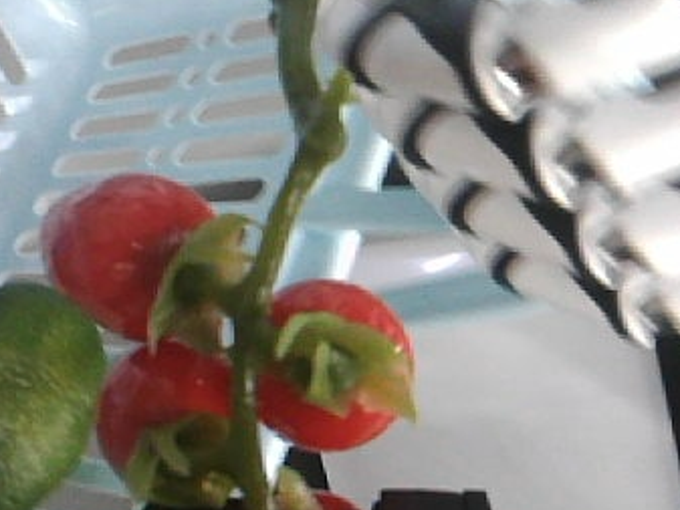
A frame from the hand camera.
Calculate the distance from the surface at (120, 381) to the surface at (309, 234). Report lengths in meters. 0.192 meters.
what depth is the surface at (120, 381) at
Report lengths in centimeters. 13.1 centimeters.
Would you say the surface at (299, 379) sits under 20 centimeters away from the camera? Yes.
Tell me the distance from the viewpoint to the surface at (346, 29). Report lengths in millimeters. 232 millimeters.
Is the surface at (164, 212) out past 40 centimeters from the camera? No.
